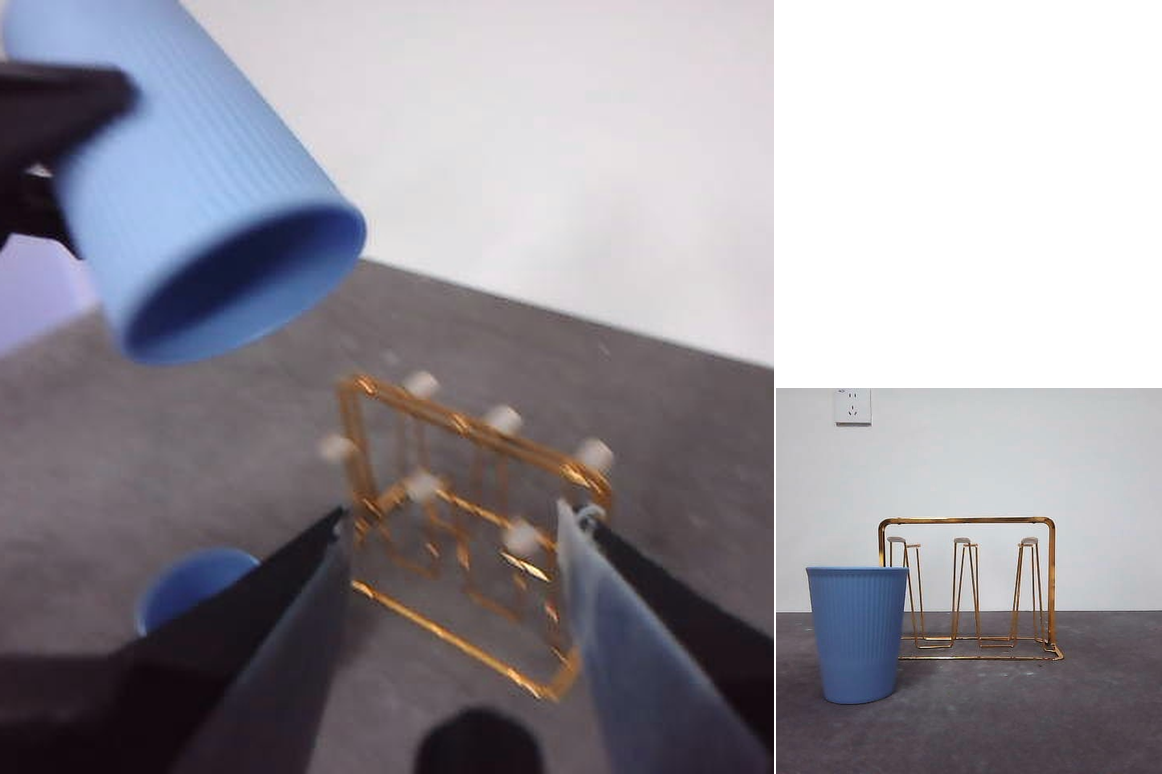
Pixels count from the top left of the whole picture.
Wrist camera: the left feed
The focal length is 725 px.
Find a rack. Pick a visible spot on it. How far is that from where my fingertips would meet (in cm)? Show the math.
Where the fingertips would meet: at (468, 524), depth: about 13.4 cm
Rack: at (473, 534), depth: about 65.1 cm
Ahead = object depth - fingertip depth = 65.1 - 13.4 = 51.7 cm
Right of the fingertips: about 0.4 cm
Down from the fingertips: about 10.9 cm
Total distance = sqrt(ahead^2 + right^2 + down^2) = sqrt(51.7^2 + 0.4^2 + 10.9^2) = 52.8 cm
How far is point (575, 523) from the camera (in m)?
0.123
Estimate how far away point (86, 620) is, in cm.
58.9
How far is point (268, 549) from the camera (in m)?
0.643
